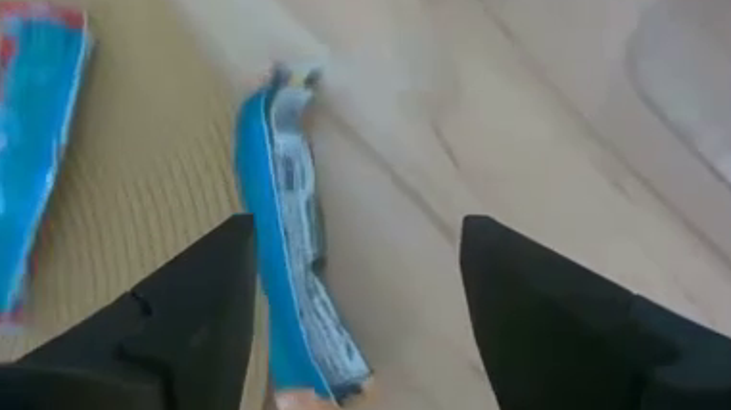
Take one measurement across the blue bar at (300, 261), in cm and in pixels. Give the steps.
Real span ≈ 12.4 cm
Opposite edges: (268, 79), (326, 407)
Span in pixels = √((326 - 268)² + (407 - 79)²) = 333 px
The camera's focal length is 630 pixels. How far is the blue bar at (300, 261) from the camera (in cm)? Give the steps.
Distance = focal length × real span / span in pixels = 630 × 12.4 / 333 = 23.5 cm
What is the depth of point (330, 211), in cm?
24.8
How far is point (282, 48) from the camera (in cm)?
26.0
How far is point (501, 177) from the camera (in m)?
0.245
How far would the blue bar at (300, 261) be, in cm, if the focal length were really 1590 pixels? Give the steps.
Distance = focal length × real span / span in pixels = 1590 × 12.4 / 333 = 59.2 cm
